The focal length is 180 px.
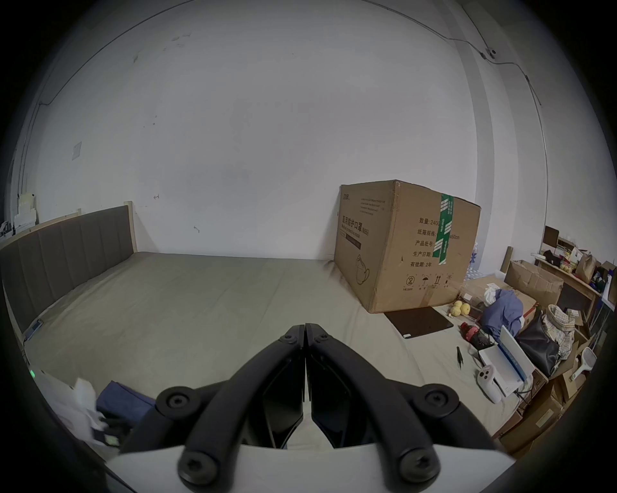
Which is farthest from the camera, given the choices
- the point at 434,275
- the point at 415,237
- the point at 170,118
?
the point at 170,118

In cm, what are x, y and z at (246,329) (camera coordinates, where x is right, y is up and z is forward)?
(-19.4, -25.8, 51.7)

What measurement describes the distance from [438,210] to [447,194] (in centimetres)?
96.7

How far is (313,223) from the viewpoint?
1149 millimetres

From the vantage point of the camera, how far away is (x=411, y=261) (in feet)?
2.005

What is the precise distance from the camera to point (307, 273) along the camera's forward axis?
3.192 feet

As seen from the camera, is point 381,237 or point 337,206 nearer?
point 381,237

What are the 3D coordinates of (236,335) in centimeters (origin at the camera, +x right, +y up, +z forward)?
(-21.6, -26.7, 48.1)

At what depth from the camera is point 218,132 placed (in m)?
0.904

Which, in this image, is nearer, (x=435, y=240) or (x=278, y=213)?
(x=435, y=240)

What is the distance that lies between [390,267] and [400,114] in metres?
1.141

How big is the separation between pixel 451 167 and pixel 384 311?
1366 mm

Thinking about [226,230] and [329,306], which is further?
[226,230]

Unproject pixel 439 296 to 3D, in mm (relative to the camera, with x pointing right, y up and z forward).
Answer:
(608, -228, 688)

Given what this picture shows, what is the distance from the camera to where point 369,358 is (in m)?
0.436

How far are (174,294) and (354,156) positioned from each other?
4.029 ft

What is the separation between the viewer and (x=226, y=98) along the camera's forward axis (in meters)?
0.835

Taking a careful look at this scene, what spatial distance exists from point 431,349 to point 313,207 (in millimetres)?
963

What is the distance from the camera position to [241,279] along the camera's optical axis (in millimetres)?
834

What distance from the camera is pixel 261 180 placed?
1033 millimetres

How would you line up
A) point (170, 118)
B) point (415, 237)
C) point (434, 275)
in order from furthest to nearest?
1. point (170, 118)
2. point (434, 275)
3. point (415, 237)

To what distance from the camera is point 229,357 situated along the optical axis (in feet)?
1.301

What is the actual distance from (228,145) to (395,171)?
1098mm
